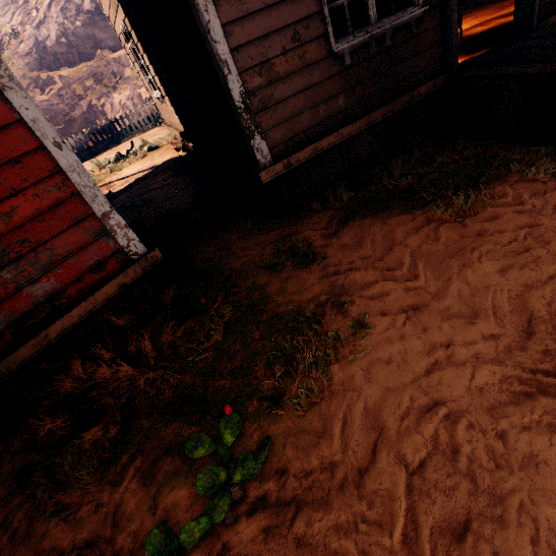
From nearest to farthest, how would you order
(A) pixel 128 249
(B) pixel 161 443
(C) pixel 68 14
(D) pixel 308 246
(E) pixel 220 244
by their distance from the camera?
(B) pixel 161 443 < (A) pixel 128 249 < (D) pixel 308 246 < (E) pixel 220 244 < (C) pixel 68 14

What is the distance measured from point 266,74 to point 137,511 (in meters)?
4.12

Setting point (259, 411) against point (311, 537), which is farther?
point (259, 411)

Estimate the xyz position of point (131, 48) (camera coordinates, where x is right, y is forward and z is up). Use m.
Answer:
(-3.62, 8.22, 5.74)

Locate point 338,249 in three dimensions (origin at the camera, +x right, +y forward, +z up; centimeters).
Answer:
(69, 358, 32)

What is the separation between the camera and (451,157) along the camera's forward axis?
13.7ft

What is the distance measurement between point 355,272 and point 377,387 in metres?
1.22

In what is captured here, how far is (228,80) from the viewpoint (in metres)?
3.45

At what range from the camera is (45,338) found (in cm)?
306

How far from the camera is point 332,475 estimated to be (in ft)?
6.41

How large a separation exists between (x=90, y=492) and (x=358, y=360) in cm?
214

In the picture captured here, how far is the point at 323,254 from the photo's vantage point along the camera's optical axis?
3602 millimetres

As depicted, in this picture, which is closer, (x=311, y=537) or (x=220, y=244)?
(x=311, y=537)

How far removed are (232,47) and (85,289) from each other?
285 cm

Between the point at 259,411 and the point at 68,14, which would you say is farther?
the point at 68,14

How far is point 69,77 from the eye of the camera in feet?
67.3

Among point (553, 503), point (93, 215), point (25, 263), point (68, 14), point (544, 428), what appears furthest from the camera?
point (68, 14)

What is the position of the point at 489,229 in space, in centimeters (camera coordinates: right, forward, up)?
(200, 294, 46)

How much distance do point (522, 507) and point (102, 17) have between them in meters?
31.5

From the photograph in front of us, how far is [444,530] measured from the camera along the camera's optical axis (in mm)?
1636

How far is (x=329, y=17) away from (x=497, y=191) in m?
2.67

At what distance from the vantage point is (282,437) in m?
2.21

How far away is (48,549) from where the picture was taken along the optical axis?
7.42ft
